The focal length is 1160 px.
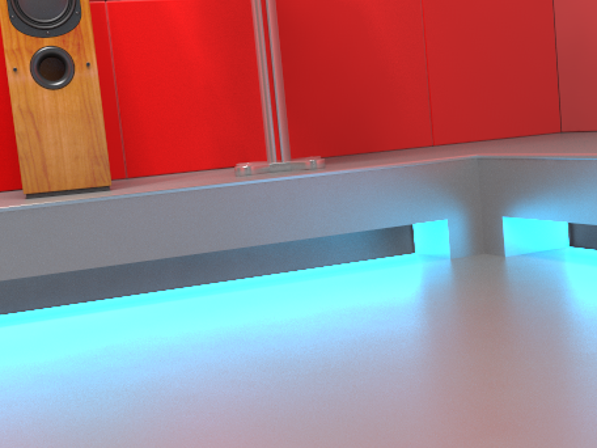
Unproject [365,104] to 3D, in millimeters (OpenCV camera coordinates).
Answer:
(213, -374, 3657)

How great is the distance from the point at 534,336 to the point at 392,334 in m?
0.26

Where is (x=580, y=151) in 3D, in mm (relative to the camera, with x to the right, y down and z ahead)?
(656, -170, 2671)

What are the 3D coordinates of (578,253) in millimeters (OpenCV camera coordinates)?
(678, 71, 2777)

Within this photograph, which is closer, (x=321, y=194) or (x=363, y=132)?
(x=321, y=194)

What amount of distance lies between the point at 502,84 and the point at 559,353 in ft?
7.27

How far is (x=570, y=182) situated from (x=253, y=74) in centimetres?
127

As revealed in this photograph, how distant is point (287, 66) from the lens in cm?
355

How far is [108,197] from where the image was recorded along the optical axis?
2572mm

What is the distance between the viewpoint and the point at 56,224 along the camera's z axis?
254 centimetres

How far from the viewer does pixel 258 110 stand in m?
3.53

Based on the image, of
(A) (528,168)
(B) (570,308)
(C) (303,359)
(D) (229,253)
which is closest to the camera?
(C) (303,359)

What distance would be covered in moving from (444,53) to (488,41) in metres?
0.17

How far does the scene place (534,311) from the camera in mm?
2093

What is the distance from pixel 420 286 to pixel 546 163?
1.38 ft

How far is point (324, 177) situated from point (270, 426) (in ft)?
4.35

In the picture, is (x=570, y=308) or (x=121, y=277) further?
(x=121, y=277)

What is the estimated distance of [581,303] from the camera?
2.12 meters

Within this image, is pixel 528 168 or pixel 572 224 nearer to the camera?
pixel 528 168

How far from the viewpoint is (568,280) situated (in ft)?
7.84

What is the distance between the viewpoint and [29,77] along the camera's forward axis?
9.09ft

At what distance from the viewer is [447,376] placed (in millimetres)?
1660

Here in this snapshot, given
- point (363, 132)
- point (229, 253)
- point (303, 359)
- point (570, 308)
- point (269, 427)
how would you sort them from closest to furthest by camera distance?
point (269, 427)
point (303, 359)
point (570, 308)
point (229, 253)
point (363, 132)
